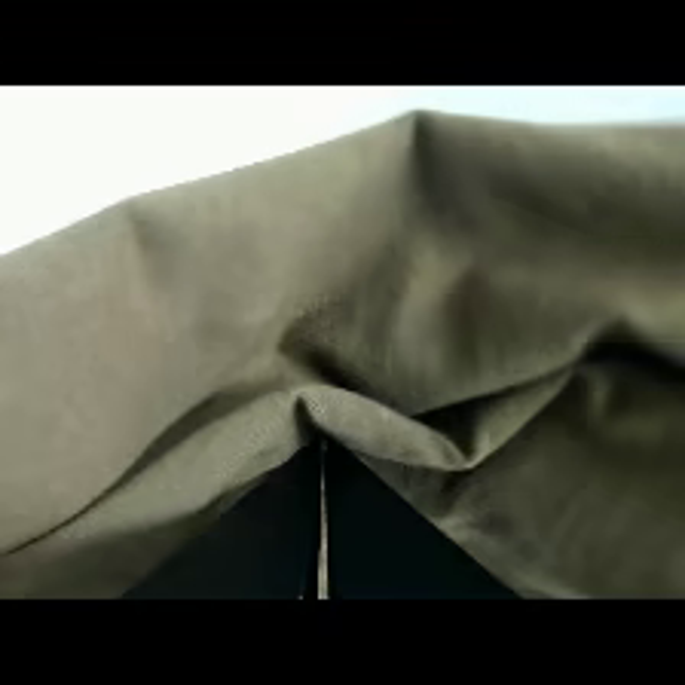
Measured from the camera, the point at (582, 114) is 9.4 in away.
